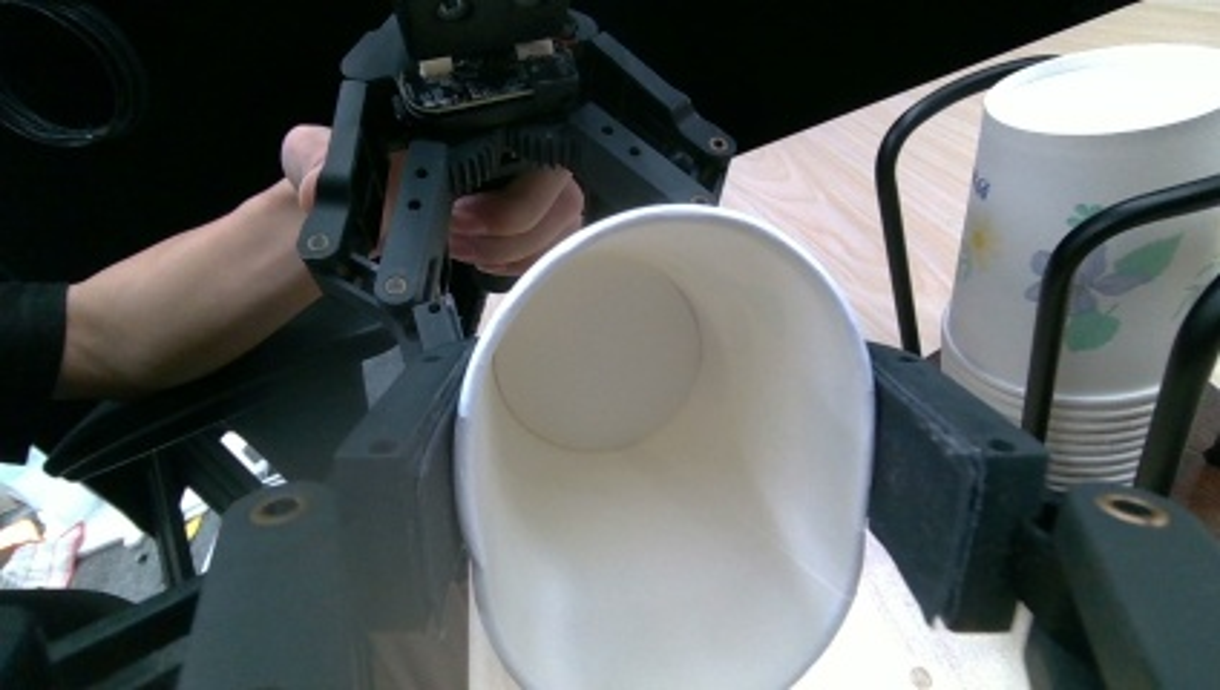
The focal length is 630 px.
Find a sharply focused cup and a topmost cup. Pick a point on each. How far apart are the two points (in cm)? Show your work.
Sharply focused cup: at (663, 449), depth ≈ 14.3 cm
Topmost cup: at (1100, 136), depth ≈ 14.5 cm
Gap across the image ≈ 12.6 cm
Depth gap = 14.5 - 14.3 = 0.2 cm
Straight-line distance = √(gap across the image² + depth gap²) = √(12.6² + 0.2²) = 12.6 cm
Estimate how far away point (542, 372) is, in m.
0.14
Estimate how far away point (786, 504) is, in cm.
10.2
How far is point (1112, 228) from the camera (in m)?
0.14
